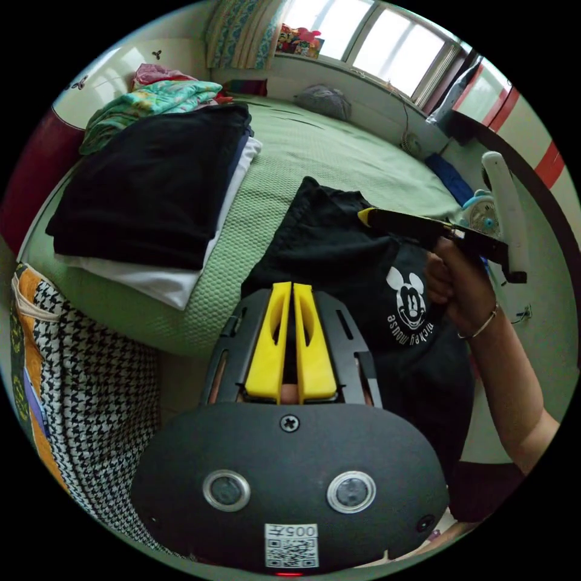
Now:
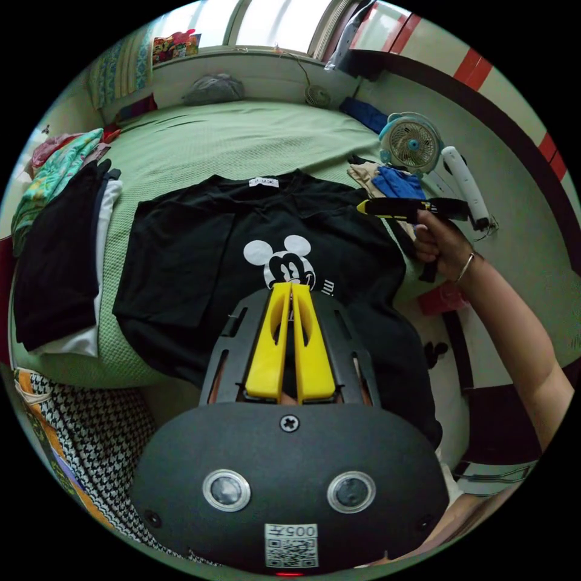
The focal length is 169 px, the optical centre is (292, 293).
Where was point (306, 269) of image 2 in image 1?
[421, 304]
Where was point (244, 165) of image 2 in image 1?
[372, 191]
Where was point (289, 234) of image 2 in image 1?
[411, 271]
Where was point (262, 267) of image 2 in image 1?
[396, 291]
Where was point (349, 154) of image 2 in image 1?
[443, 216]
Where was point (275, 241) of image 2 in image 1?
[404, 273]
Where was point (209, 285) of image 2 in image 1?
[355, 288]
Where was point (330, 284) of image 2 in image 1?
[431, 323]
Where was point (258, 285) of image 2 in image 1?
[392, 305]
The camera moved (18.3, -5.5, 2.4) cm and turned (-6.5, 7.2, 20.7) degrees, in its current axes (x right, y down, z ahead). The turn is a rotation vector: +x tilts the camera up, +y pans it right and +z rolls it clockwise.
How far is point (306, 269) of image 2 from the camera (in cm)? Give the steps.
Match in image 1: (421, 304)
Lens distortion: too large to triangulate
Estimated depth ≈ 28.2 cm
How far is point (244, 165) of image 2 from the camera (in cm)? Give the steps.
Match in image 1: (372, 191)
Lens distortion: too large to triangulate
Estimated depth ≈ 35.9 cm
